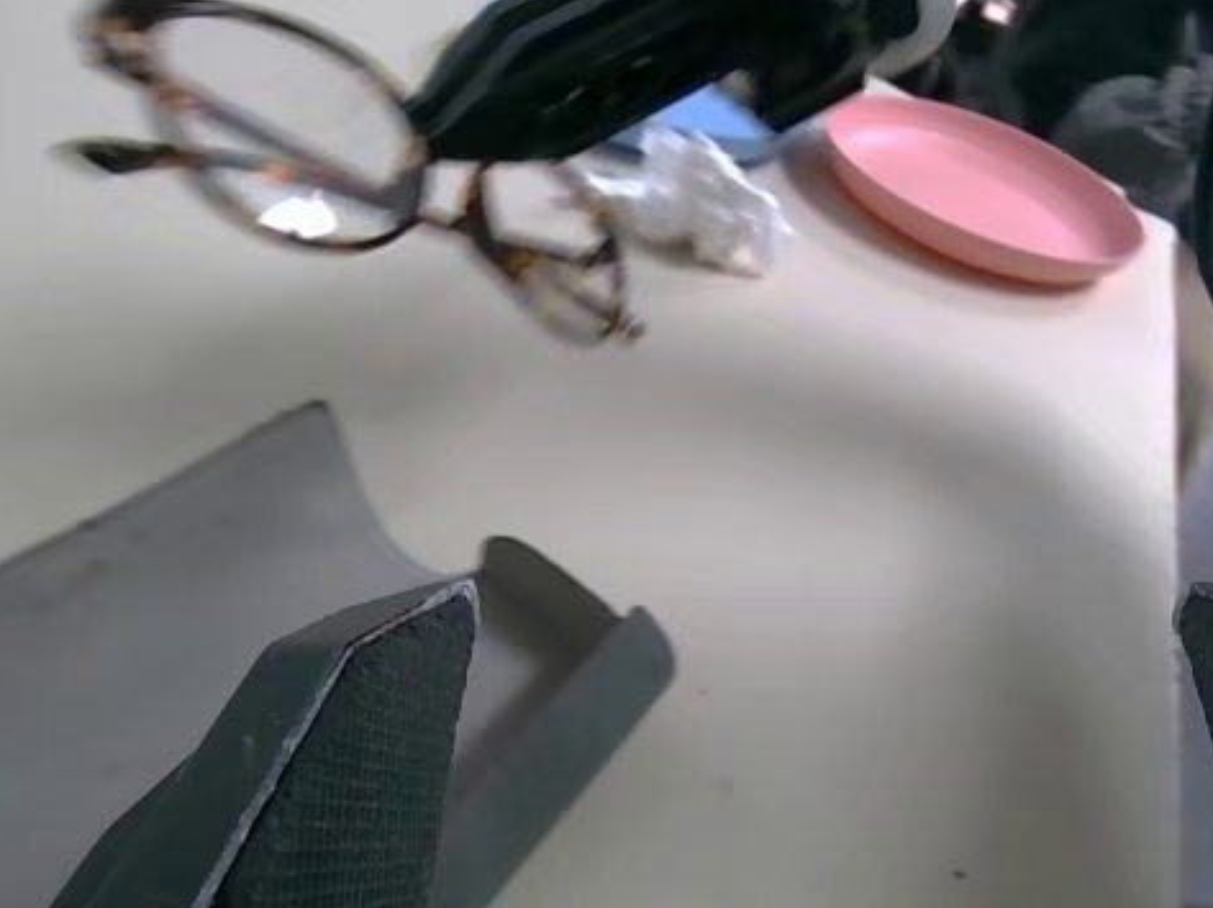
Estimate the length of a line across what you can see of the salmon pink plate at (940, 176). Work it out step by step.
Actual span ≈ 19.1 cm
Edges: (827, 131), (1132, 253)
Span in the image = √((1132 - 827)² + (253 - 131)²) = 328 px
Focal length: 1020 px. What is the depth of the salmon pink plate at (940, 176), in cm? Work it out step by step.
Depth = focal length · actual span / span in the image = 1020 · 19.1 / 328 = 59.4 cm
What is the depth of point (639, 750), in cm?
24.9
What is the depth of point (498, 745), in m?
0.234
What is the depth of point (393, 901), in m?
0.079
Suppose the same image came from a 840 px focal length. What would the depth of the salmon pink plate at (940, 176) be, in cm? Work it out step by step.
Depth = focal length · actual span / span in the image = 840 · 19.1 / 328 = 48.9 cm
